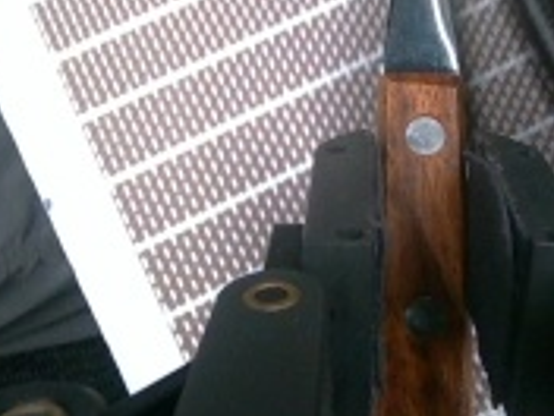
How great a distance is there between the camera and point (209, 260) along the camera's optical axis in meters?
0.120

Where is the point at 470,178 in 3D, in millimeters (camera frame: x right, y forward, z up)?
(27, 92, 4)

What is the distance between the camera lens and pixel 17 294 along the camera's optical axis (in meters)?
0.264

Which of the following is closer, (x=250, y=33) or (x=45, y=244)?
(x=250, y=33)

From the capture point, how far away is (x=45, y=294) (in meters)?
0.268

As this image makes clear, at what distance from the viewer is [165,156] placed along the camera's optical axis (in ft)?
0.407

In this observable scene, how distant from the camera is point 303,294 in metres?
0.072

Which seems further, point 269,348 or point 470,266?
point 470,266

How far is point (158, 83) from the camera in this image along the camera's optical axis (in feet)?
0.415

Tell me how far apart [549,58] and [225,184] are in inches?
2.29

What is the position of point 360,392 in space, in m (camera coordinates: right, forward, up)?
(0.010, 0.078, -0.021)

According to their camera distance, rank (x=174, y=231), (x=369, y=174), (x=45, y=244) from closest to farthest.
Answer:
(x=369, y=174)
(x=174, y=231)
(x=45, y=244)

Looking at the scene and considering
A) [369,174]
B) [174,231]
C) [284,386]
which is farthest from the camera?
[174,231]

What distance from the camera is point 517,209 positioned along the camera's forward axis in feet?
0.251

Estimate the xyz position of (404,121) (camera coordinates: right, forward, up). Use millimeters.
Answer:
(18, 94, 12)

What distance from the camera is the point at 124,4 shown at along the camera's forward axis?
12.9 cm

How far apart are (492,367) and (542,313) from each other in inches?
0.46

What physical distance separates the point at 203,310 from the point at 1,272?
16.0cm

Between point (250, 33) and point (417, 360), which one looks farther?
point (250, 33)

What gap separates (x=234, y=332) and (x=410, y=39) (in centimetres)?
5.2

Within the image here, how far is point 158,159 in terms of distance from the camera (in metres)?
0.124

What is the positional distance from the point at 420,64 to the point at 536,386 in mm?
46
